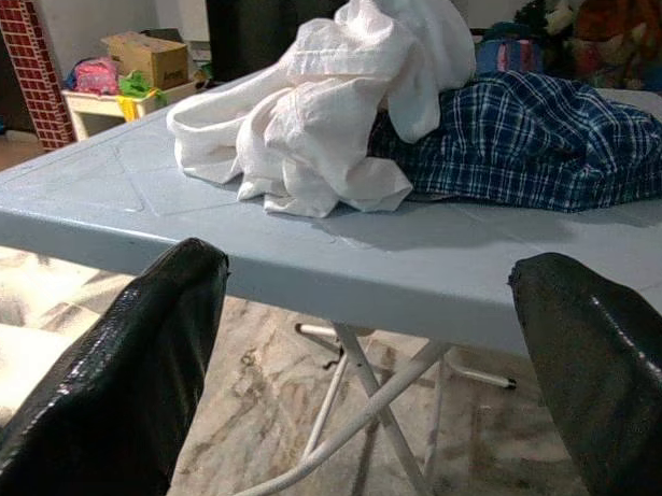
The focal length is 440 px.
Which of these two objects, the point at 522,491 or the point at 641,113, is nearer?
the point at 641,113

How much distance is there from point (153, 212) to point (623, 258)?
0.358 meters

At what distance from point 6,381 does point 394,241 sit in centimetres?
118.0

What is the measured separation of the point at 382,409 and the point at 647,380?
557mm

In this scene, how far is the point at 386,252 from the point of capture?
11.85 inches

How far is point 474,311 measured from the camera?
0.847ft

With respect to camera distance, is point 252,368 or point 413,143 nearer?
point 413,143

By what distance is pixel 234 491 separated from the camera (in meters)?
0.865

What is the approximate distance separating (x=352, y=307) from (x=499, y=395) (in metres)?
0.908

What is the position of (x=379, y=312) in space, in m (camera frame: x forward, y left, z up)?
(0.280, -0.031, -0.042)

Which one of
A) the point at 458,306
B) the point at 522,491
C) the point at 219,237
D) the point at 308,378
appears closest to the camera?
the point at 458,306

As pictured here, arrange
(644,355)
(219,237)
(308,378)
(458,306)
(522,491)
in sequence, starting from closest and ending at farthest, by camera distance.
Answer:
1. (644,355)
2. (458,306)
3. (219,237)
4. (522,491)
5. (308,378)

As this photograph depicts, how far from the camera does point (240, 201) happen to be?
378 millimetres

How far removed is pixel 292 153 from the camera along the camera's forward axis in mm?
323

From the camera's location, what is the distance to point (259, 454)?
3.031 ft

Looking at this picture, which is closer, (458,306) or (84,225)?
(458,306)

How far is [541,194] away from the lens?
0.348 m

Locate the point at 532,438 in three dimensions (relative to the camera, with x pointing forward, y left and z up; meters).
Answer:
(0.947, -0.441, -0.417)

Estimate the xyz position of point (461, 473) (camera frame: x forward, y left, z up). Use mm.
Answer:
(881, -265, -460)

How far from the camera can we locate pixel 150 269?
0.077 metres

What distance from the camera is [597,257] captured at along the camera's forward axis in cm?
29.6

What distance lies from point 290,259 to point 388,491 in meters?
0.743

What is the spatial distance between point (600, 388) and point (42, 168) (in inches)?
20.33
